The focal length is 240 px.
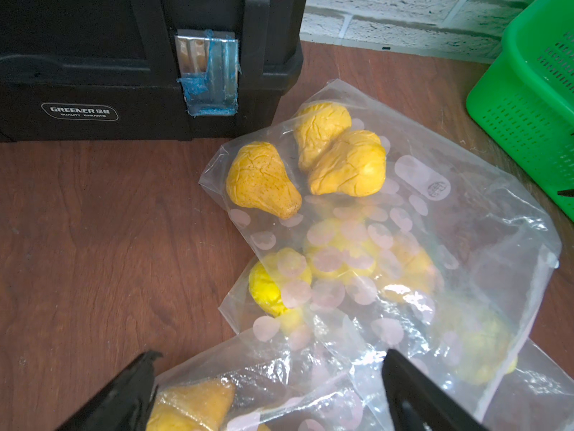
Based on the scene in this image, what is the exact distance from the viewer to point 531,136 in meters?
0.372

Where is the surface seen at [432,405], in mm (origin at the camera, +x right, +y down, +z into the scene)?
(39, 48, 66)

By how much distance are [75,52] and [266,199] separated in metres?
0.180

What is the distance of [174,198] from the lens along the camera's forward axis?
27.1 centimetres

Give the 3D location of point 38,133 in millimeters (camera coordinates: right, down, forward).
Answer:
(-261, -81, 237)

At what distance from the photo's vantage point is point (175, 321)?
0.774 feet

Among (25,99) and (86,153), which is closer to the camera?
(25,99)

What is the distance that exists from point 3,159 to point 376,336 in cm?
41.6

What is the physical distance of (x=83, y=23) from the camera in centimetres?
15.2

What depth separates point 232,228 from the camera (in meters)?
0.277

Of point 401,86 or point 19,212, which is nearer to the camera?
point 19,212

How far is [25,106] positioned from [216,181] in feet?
0.569

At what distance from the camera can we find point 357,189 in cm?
25.7

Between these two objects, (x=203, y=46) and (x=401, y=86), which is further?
(x=401, y=86)

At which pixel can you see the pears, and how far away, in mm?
(262, 178), 240 mm

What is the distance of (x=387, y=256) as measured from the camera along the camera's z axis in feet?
0.771

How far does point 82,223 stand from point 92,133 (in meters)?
0.093

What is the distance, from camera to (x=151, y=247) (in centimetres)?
25.1
